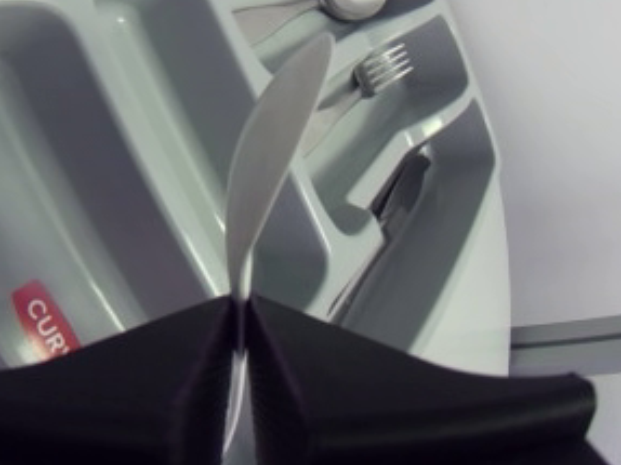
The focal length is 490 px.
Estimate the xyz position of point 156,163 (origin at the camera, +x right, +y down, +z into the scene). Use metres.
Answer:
(-0.041, -0.018, 0.127)

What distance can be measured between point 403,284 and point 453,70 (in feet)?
0.563

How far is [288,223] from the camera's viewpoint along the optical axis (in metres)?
0.175

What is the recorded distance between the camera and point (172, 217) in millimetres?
129

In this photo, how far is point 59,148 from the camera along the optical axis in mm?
127

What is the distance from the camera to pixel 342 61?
0.256 meters

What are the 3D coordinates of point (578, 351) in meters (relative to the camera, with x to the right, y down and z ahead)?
(0.326, 0.150, 0.522)

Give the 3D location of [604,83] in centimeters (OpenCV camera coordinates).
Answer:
(39.8, -18.2, 54.9)

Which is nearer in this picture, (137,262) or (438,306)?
(137,262)

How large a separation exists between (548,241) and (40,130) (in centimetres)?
76.4

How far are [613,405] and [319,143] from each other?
0.921m

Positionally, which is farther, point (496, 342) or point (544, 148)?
point (544, 148)

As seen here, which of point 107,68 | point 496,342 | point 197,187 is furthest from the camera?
point 496,342

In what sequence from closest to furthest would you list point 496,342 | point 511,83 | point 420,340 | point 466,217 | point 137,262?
point 137,262 → point 420,340 → point 466,217 → point 496,342 → point 511,83

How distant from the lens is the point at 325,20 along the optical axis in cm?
28.5

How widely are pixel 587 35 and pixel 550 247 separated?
344 millimetres

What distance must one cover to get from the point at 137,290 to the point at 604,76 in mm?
636

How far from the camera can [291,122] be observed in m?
0.108

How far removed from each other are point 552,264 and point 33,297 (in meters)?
0.794

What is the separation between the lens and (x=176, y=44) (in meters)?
0.151

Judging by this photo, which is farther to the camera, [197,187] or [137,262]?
[197,187]

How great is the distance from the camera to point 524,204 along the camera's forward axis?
712 millimetres

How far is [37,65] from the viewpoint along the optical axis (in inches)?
4.53
